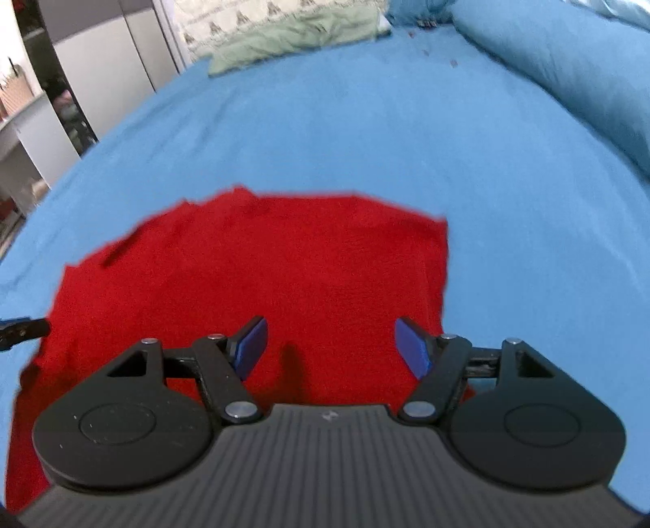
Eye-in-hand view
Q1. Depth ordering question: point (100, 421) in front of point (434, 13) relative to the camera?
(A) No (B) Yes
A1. B

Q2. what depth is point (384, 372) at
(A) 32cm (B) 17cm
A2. B

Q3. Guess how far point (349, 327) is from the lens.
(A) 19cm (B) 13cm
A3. A

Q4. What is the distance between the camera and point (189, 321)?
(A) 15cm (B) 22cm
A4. B

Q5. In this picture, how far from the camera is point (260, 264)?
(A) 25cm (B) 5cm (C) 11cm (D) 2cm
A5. A

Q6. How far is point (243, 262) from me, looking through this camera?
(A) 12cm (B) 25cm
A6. B

